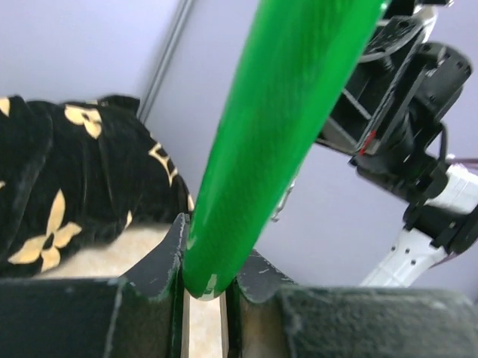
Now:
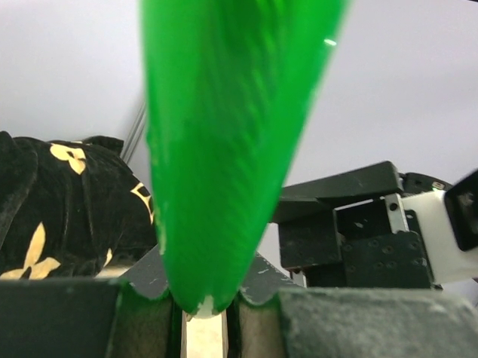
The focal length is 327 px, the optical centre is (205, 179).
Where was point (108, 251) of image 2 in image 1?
[128, 213]
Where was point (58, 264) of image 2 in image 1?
[80, 229]
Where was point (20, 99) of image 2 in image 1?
[31, 59]
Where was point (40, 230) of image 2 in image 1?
[59, 197]
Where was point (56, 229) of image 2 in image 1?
[75, 195]
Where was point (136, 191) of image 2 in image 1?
[154, 152]
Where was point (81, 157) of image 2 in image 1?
[97, 120]
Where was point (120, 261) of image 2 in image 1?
[140, 222]
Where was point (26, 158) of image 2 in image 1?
[40, 124]
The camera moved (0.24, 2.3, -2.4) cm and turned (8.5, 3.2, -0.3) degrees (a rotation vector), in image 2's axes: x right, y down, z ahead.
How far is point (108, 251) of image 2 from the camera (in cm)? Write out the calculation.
Same point in image 1: (128, 213)
Lens distortion: small
With the camera's turn undone = (128, 213) rotated by (-8.5, -3.2, 0.3) degrees = (106, 264)
Disparity in y = 264 − 251 = 13 px
Pixels from centre = 264 − 179 = 85 px
Depth = (focal length × move down − pixels from centre × move ahead) ÷ disparity = (327 × 2.3 − 85 × (-2.4)) ÷ 13 = (752.1 − (-204)) ÷ 13 = 956.1 ÷ 13 = 73.5 cm
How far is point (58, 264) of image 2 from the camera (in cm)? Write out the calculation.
Same point in image 1: (80, 229)
Lens distortion: small
With the camera's turn undone = (80, 229) rotated by (-8.5, -3.2, 0.3) degrees = (53, 281)
Disparity in y = 281 − 264 = 17 px
Pixels from centre = 281 − 179 = 102 px
Depth = (focal length × move down − pixels from centre × move ahead) ÷ disparity = (327 × 2.3 − 102 × (-2.4)) ÷ 17 = (752.1 − (-244.8)) ÷ 17 = 996.9 ÷ 17 = 58.6 cm
